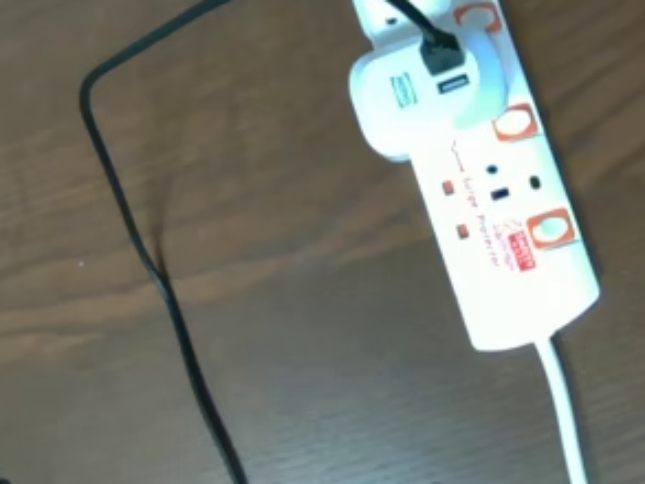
depth margin pixel [102, 280] over pixel [430, 38]: 9.8 cm
depth of pixel [540, 482]: 35.3 cm
pixel [348, 322] range from camera: 37.8 cm
pixel [102, 298] or pixel [564, 152] farther away: pixel [102, 298]
range to pixel [483, 401]: 36.1 cm
Euclidean distance pixel [102, 298] to pixel [348, 322]: 14.4 cm
